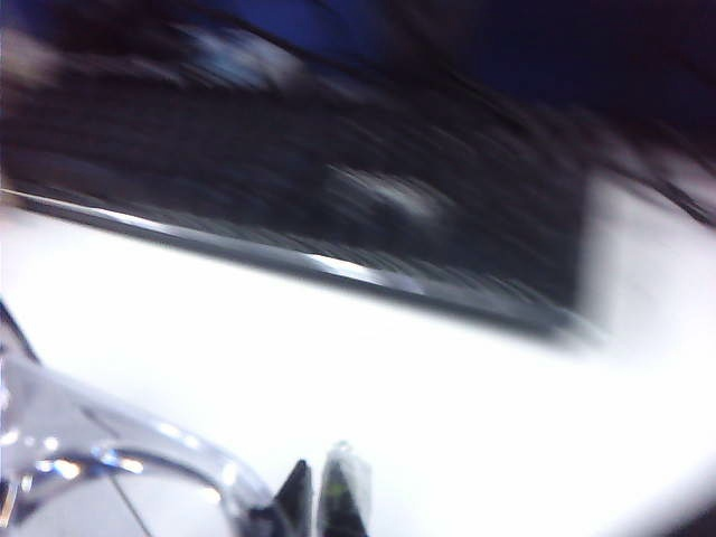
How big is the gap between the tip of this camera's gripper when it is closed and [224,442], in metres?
0.137

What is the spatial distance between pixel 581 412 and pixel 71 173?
0.308 meters

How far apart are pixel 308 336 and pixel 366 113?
0.475 feet

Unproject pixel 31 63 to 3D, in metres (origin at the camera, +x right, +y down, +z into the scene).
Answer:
(-0.295, -0.181, 0.452)

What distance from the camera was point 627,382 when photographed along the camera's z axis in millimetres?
232

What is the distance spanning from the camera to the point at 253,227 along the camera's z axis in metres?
0.268

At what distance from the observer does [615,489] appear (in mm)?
197

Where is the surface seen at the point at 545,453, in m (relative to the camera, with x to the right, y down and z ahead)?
(0.074, 0.076, 0.209)

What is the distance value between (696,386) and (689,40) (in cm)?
19.5

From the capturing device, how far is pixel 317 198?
271 mm

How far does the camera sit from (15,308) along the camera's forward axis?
0.915 ft

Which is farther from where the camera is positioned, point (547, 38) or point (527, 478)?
point (547, 38)

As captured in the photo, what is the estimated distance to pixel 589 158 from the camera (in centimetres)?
26.3

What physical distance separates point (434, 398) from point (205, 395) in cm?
10.5

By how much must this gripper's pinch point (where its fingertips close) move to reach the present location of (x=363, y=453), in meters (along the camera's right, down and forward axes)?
(0.008, 0.040, 0.116)

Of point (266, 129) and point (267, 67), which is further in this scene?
point (267, 67)

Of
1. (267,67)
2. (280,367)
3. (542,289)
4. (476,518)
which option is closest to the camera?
(476,518)

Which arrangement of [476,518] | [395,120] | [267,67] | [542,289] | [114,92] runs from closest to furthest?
[476,518], [542,289], [395,120], [114,92], [267,67]

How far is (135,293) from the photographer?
0.930 ft

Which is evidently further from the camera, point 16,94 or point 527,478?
point 16,94

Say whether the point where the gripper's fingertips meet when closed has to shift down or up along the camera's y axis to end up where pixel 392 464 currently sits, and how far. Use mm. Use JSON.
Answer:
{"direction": "down", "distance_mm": 43}

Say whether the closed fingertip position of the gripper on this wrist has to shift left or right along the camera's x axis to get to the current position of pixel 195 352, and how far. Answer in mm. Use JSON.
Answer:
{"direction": "left", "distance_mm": 75}

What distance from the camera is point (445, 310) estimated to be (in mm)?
244

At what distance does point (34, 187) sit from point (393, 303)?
0.785 ft

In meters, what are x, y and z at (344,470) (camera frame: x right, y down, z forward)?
(-0.008, 0.082, 0.206)

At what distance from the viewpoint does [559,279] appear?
0.720 feet

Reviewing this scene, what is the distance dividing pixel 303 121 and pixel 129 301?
5.79 inches
